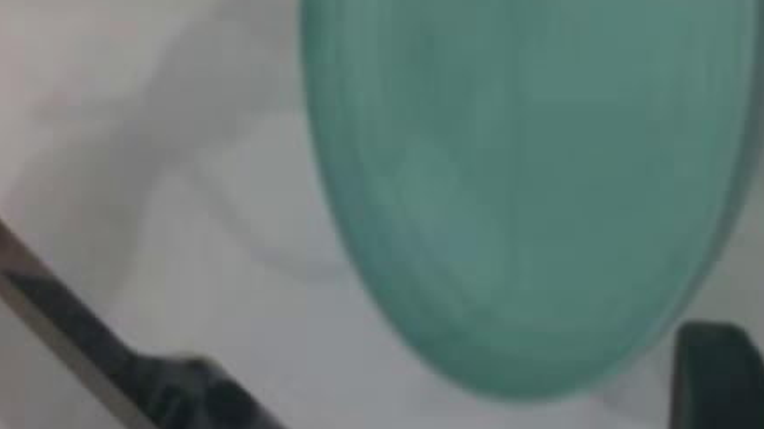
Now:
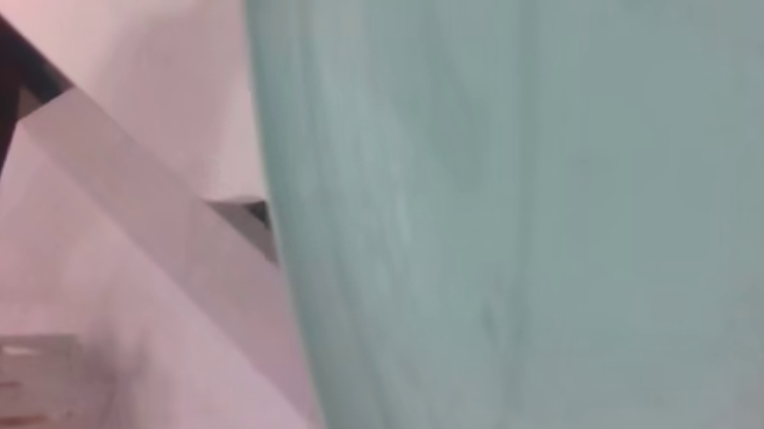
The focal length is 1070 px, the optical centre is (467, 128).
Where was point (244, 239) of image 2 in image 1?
[99, 401]
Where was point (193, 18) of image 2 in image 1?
[155, 172]
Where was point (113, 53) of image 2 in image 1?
[62, 197]
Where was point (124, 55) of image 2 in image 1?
[74, 200]
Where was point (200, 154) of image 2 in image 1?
[146, 301]
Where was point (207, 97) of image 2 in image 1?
[160, 247]
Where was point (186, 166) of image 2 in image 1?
[129, 311]
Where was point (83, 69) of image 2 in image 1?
[25, 209]
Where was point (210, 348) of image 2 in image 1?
out of view
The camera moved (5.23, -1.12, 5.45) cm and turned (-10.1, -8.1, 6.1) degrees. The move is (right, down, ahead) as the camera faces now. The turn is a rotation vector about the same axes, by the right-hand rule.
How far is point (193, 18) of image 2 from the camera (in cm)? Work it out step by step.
In image 1: (155, 172)
Lens distortion: small
Corrected for the turn = (155, 172) rotated by (10.1, 8.1, -6.1) degrees = (309, 8)
Shift in x = 309 − 193 = 116 px
Pixels from centre = 309 − 467 = -158 px
Depth = (focal length × move right − pixels from centre × move ahead) ÷ shift = (1070 × 5.23 − (-158) × 5.45) ÷ 116 = (5596.1 − (-861.1)) ÷ 116 = 6457.2 ÷ 116 = 55.7 cm
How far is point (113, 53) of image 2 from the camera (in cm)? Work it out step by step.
In image 1: (62, 197)
Lens distortion: small
Corrected for the turn = (62, 197) rotated by (10.1, 8.1, -6.1) degrees = (226, 42)
Shift in x = 226 − 113 = 113 px
Pixels from centre = 226 − 467 = -241 px
Depth = (focal length × move right − pixels from centre × move ahead) ÷ shift = (1070 × 5.23 − (-241) × 5.45) ÷ 113 = (5596.1 − (-1313.45)) ÷ 113 = 6909.55 ÷ 113 = 61.1 cm
